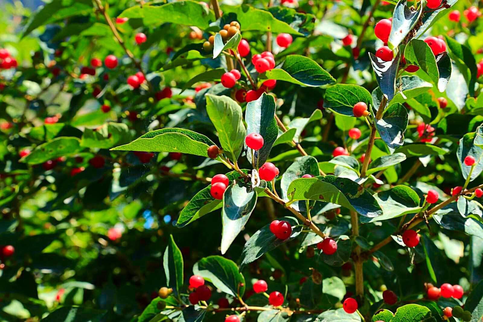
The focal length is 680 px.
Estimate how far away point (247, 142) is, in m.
0.33
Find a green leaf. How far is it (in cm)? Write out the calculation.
Location: (169, 142)
Edge pixels: (111, 148), (212, 142)
Span in pixels = √((212 - 111)² + (148 - 142)²) = 101 px
True span ≈ 4.7 cm
Distance from the camera = focal length · true span / span in pixels = 680 · 4.7 / 101 = 31.6 cm
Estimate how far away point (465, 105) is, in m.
0.44
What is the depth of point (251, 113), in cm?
34.3
